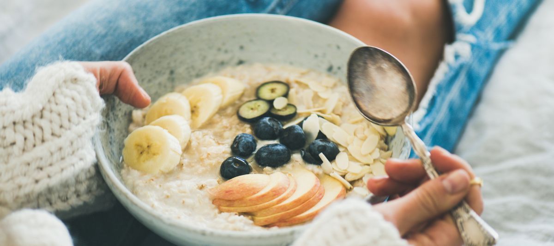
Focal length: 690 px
Give me the depth of the whole blueberry at pixel (272, 155). Roughly is fine. -> Estimated at 40 centimetres.
Need depth of the banana slice at pixel (151, 150) from the camera. Roughly is fine. -> 40 centimetres from the camera.
Work out how far the speckled bowl rim at pixel (184, 224) is from the banana slice at pixel (151, 150). Roughly is fine. -> Approximately 7 centimetres.
